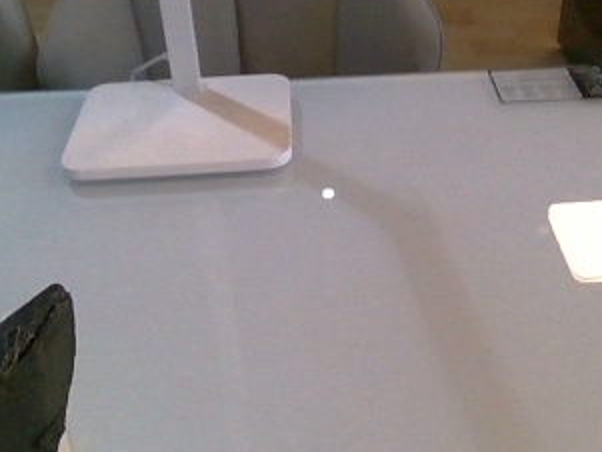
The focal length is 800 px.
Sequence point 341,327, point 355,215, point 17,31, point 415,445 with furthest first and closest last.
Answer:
point 17,31 → point 355,215 → point 341,327 → point 415,445

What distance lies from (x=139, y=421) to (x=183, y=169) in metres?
0.277

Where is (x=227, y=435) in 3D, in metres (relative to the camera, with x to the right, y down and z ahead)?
(-0.047, 0.134, 0.536)

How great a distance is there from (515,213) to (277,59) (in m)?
0.493

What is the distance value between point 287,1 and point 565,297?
609 millimetres

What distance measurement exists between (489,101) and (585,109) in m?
0.103

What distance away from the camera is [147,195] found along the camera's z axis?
29.54 inches

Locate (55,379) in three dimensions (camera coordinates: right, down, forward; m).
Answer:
(-0.029, 0.018, 0.096)

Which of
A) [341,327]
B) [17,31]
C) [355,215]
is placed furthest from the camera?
[17,31]

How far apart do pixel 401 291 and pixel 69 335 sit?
1.789 feet

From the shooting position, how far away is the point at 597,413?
53.2 cm

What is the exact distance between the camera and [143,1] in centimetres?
99.6

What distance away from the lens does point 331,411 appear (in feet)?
1.793

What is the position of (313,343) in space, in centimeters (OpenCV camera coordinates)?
(0.9, 8.4, 59.5)

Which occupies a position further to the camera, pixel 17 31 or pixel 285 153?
pixel 17 31

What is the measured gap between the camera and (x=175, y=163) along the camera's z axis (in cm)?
75.3

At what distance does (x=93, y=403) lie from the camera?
1.831ft

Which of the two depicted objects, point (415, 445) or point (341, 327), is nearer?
point (415, 445)

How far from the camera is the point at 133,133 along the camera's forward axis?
79.5 cm

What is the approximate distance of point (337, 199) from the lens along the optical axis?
0.735m

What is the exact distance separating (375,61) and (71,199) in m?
0.458

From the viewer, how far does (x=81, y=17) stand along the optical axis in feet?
3.122

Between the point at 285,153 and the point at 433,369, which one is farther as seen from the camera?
the point at 285,153
